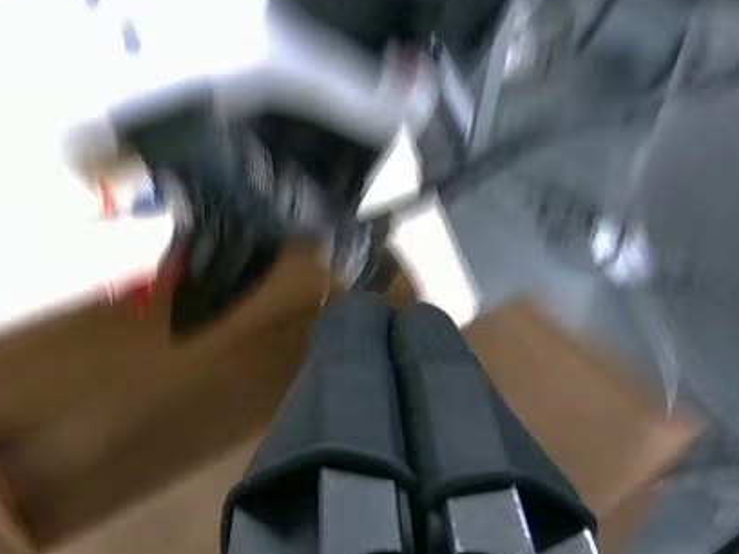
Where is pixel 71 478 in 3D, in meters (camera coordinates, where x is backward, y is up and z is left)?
(-0.262, -0.077, 0.113)

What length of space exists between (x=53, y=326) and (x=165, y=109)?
0.441 feet

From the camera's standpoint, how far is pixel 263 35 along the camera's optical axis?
0.179 metres

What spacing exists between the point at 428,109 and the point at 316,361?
0.147 metres

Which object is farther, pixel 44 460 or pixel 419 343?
pixel 44 460

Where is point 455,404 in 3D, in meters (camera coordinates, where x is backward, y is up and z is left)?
(-0.071, -0.013, -0.008)

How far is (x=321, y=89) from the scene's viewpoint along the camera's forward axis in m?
0.185

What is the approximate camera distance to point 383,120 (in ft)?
0.651

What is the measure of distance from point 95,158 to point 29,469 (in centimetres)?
15.2

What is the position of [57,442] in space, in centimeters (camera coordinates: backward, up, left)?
(-27.1, -6.5, 12.3)

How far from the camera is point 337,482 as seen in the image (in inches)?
2.43

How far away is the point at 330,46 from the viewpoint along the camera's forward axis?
18.9 centimetres

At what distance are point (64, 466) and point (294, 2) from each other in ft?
0.627

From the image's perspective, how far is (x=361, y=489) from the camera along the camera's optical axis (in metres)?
0.062

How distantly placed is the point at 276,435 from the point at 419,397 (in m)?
0.015

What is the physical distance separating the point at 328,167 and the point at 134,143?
2.26 inches

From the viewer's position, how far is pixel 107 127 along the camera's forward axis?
0.166m

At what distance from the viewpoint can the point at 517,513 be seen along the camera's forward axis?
0.062 m

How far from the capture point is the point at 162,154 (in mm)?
175
